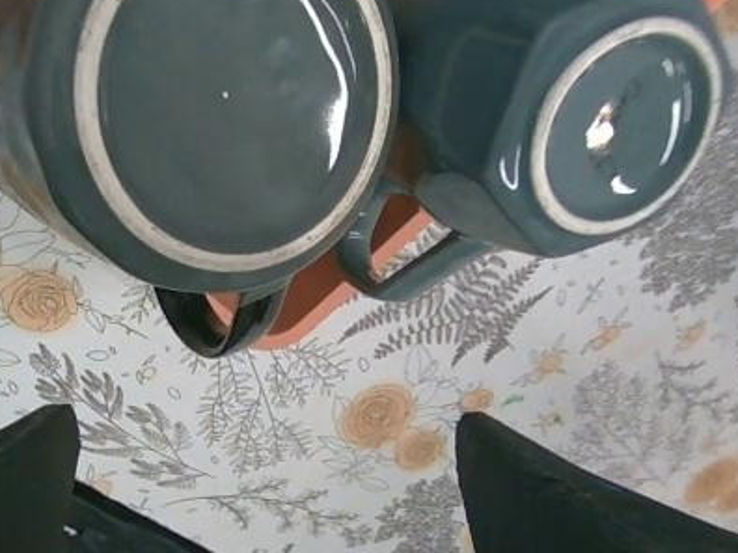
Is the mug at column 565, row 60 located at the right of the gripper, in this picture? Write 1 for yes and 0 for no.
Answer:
1
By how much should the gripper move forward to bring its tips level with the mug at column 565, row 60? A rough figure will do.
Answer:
2 in
